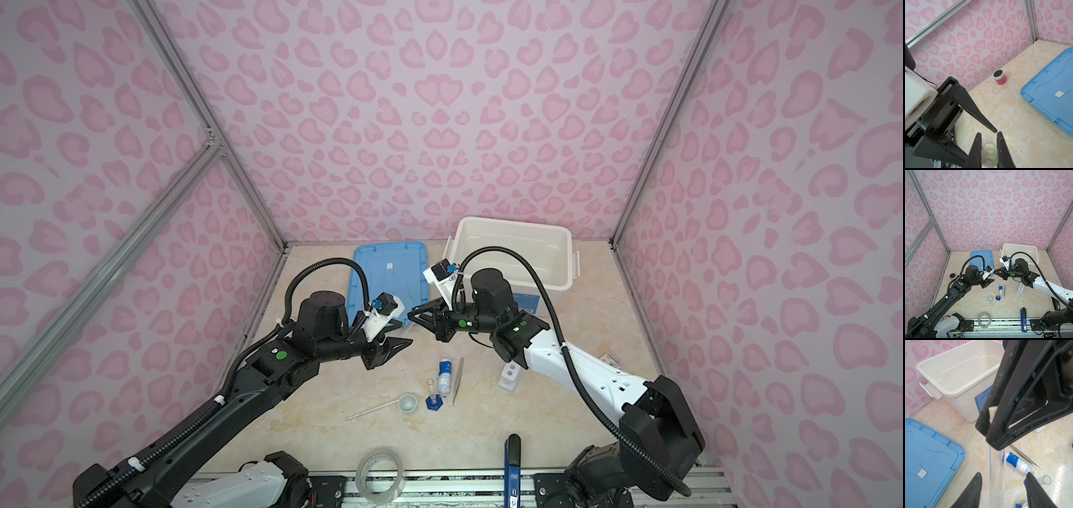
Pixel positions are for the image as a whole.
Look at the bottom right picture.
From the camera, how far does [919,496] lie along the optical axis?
30.4 centimetres

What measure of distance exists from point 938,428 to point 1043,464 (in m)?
0.423

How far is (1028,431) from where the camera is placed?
0.215 feet

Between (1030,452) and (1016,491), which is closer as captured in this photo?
(1016,491)

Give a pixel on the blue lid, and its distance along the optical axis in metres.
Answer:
[908,463], 0.361 metres

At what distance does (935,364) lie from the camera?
392mm

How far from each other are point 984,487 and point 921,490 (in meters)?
0.183

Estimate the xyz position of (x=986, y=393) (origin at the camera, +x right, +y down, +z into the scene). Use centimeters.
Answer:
(-0.5, -10.8, 35.3)

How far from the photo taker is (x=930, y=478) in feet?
1.064

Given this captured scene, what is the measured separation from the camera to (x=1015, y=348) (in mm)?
63

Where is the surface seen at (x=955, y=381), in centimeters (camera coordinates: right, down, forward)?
(-15.0, -18.9, 46.9)

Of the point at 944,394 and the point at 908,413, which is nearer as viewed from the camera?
the point at 944,394

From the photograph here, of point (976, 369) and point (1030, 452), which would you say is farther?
point (976, 369)

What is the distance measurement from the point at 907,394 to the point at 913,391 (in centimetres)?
2.4

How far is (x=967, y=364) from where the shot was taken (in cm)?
46.4

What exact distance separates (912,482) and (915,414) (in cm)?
27.7

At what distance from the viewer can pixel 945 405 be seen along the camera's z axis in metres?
0.496

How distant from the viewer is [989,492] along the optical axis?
0.917 feet
